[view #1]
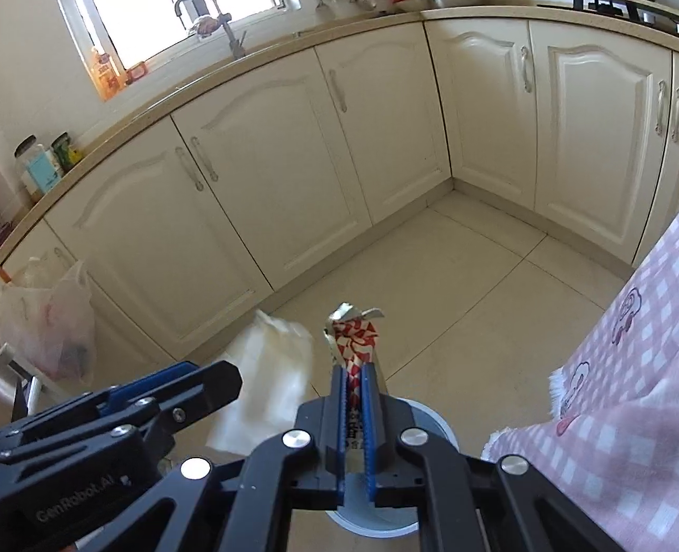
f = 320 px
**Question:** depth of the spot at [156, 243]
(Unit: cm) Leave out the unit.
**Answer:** 78.6

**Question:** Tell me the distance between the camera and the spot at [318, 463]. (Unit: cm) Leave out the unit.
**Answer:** 7.2

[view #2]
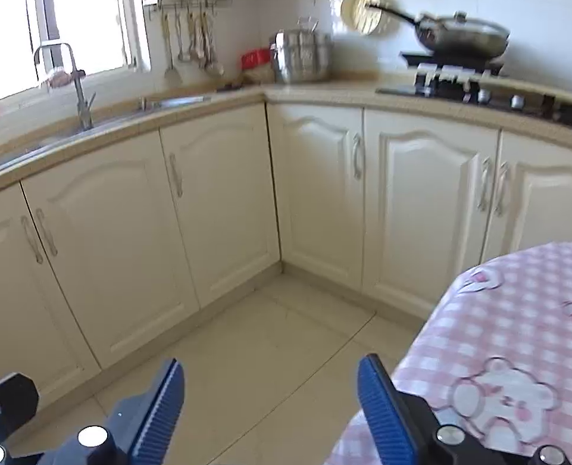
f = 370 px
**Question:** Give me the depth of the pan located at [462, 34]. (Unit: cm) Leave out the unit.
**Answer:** 89.5

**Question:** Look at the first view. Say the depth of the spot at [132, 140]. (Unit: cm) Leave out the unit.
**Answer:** 62.1

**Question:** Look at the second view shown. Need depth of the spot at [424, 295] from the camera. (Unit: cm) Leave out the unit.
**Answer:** 112.6

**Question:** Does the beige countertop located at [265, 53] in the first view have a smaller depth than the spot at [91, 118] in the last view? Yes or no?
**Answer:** Yes.

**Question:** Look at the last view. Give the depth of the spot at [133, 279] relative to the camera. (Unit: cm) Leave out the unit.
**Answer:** 106.0

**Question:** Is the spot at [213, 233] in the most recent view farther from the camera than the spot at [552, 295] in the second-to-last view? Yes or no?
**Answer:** Yes.

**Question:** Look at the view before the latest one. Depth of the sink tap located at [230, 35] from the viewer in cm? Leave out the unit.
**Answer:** 91.5

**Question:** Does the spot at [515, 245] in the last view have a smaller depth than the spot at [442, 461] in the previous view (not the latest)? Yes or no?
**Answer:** No.

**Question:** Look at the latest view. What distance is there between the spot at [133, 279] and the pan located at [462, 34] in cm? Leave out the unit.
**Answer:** 125.9

